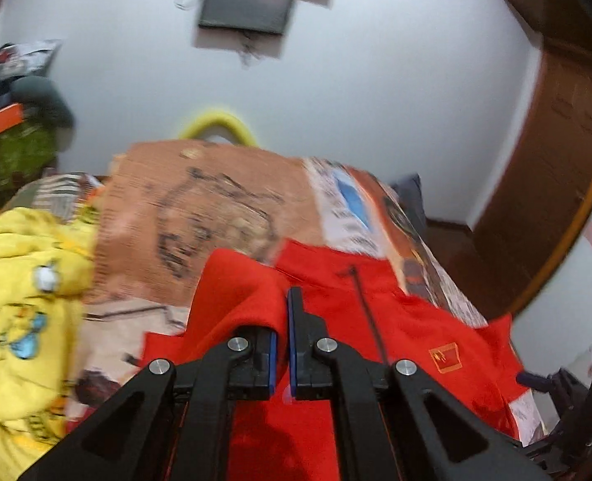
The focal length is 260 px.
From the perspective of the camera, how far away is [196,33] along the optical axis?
0.79 metres

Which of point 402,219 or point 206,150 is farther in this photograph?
point 402,219

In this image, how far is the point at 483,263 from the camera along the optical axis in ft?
5.49

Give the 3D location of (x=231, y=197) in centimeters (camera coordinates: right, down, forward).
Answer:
(-12.0, -7.9, 45.8)

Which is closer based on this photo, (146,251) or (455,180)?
(146,251)

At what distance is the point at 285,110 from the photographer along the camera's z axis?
3.714ft

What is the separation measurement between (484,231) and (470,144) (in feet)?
2.54

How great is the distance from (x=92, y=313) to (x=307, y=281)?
33.3 centimetres

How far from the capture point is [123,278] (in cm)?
32.5

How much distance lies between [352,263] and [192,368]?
353 millimetres

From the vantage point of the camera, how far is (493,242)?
1627 mm

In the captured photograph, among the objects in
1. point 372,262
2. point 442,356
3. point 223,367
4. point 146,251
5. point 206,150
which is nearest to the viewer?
point 223,367

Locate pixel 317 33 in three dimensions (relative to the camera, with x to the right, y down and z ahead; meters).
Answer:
(0.116, -0.955, 0.885)

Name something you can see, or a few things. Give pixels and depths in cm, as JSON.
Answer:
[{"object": "bed", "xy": [217, 212], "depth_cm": 42.1}]

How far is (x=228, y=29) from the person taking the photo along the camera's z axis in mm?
806

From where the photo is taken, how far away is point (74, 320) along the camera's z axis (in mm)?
239

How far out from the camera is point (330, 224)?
1.549ft

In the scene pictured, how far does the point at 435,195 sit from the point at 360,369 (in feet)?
6.31
